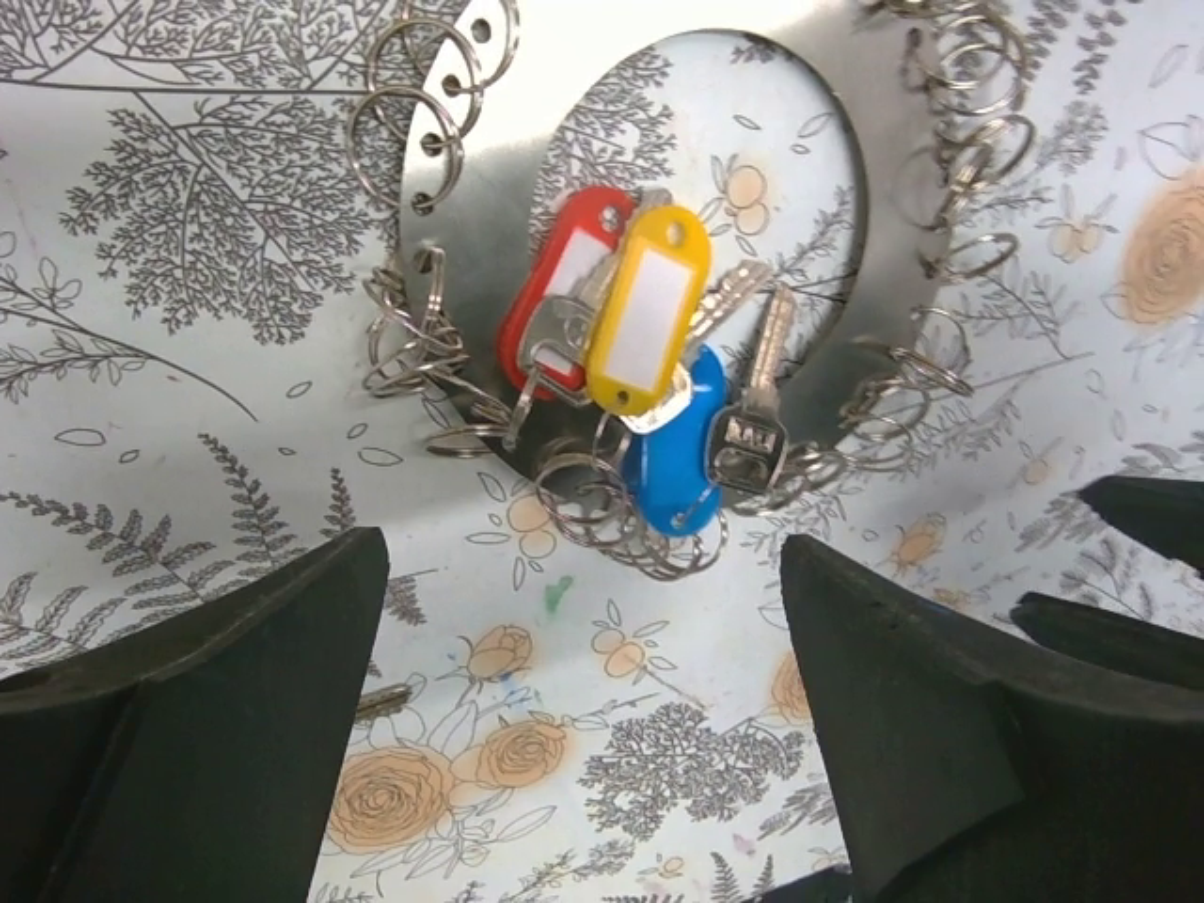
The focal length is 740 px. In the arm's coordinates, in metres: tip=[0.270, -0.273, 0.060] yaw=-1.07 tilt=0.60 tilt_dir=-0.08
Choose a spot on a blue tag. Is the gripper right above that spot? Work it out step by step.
Blue tag: pixel (670, 488)
Spot straight below the gripper: (528, 478)
Gap right in the image: about 0.032 m
Gap up in the image: about -0.002 m
Image right, in the arm's axes = (cos(yaw), sin(yaw)) = (cos(-1.07), sin(-1.07)) = (0.480, -0.877)
Image up, in the arm's axes = (-sin(yaw), cos(yaw)) = (0.877, 0.480)
Move = gap right * image right + gap up * image up = 0.032 * (0.480, -0.877) + (-0.002) * (0.877, 0.480) = (0.014, -0.029) m
Target = tip + move = (0.270, -0.273) + (0.014, -0.029) = (0.284, -0.302) m
Length of the move = sqrt(0.014^2 + (-0.029)^2) = 0.032 m
Lined up (within 0.02 m)? 0.032 >= 0.02, so no
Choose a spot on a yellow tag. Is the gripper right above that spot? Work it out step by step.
Yellow tag: pixel (636, 343)
Spot straight below the gripper: (528, 478)
Gap right in the image: about 0.023 m
Gap up in the image: about 0.034 m
Image right, in the arm's axes = (cos(yaw), sin(yaw)) = (cos(-1.07), sin(-1.07)) = (0.480, -0.877)
Image up, in the arm's axes = (-sin(yaw), cos(yaw)) = (0.877, 0.480)
Move = gap right * image right + gap up * image up = 0.023 * (0.480, -0.877) + 0.034 * (0.877, 0.480) = (0.041, -0.004) m
Target = tip + move = (0.270, -0.273) + (0.041, -0.004) = (0.311, -0.277) m
Length of the move = sqrt(0.041^2 + (-0.004)^2) = 0.041 m
Lined up (within 0.02 m)? 0.041 >= 0.02, so no
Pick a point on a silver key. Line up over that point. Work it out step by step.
Silver key: pixel (742, 281)
Spot straight below the gripper: (528, 478)
Gap right in the image: about 0.055 m
Gap up in the image: about 0.045 m
Image right, in the arm's axes = (cos(yaw), sin(yaw)) = (cos(-1.07), sin(-1.07)) = (0.480, -0.877)
Image up, in the arm's axes = (-sin(yaw), cos(yaw)) = (0.877, 0.480)
Move = gap right * image right + gap up * image up = 0.055 * (0.480, -0.877) + 0.045 * (0.877, 0.480) = (0.066, -0.027) m
Target = tip + move = (0.270, -0.273) + (0.066, -0.027) = (0.336, -0.300) m
Length of the move = sqrt(0.066^2 + (-0.027)^2) = 0.071 m
Lined up to begin with (within 0.02 m)? 0.071 >= 0.02, so no
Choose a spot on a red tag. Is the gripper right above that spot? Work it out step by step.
Red tag: pixel (587, 234)
Spot straight below the gripper: (528, 478)
Gap right in the image: about 0.013 m
Gap up in the image: about 0.058 m
Image right, in the arm's axes = (cos(yaw), sin(yaw)) = (cos(-1.07), sin(-1.07)) = (0.480, -0.877)
Image up, in the arm's axes = (-sin(yaw), cos(yaw)) = (0.877, 0.480)
Move = gap right * image right + gap up * image up = 0.013 * (0.480, -0.877) + 0.058 * (0.877, 0.480) = (0.057, 0.016) m
Target = tip + move = (0.270, -0.273) + (0.057, 0.016) = (0.327, -0.257) m
Length of the move = sqrt(0.057^2 + 0.016^2) = 0.059 m
Lined up (within 0.02 m)? 0.059 >= 0.02, so no
